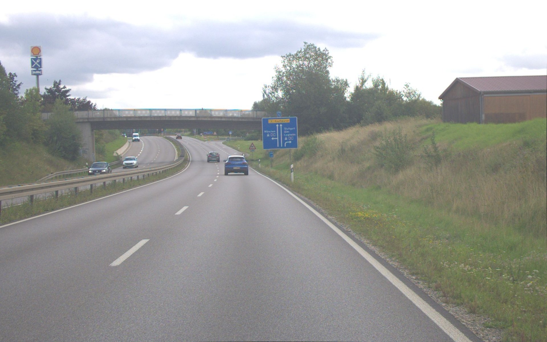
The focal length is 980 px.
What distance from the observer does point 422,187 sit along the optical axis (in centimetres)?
3566

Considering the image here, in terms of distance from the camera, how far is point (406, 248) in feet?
53.3

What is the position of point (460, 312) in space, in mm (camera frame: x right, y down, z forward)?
(1917, 1460, 9922)

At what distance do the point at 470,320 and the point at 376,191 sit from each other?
102 feet

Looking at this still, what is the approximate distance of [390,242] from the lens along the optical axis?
56.5 feet

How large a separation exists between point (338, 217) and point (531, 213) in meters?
5.50

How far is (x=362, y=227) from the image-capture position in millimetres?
21089

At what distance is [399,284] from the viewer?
11665 millimetres

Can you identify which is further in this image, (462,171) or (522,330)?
(462,171)

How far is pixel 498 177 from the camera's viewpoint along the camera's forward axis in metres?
27.3

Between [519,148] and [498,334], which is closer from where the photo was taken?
[498,334]

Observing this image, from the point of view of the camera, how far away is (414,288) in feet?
37.0

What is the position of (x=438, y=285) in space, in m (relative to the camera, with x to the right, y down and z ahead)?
(1.97, 1.38, 11.54)

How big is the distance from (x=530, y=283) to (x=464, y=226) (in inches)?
368

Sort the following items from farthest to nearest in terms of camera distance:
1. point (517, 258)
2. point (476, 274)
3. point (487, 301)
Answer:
1. point (517, 258)
2. point (476, 274)
3. point (487, 301)

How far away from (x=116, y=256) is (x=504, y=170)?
53.0 feet

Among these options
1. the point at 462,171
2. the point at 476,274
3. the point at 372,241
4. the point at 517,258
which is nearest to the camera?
the point at 476,274

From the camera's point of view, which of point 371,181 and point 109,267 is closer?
point 109,267

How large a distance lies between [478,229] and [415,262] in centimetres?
795

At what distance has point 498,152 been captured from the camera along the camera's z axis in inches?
1218

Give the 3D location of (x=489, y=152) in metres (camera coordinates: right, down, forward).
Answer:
(7.11, -0.50, 31.85)

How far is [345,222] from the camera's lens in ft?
75.9

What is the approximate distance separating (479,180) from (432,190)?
2799mm
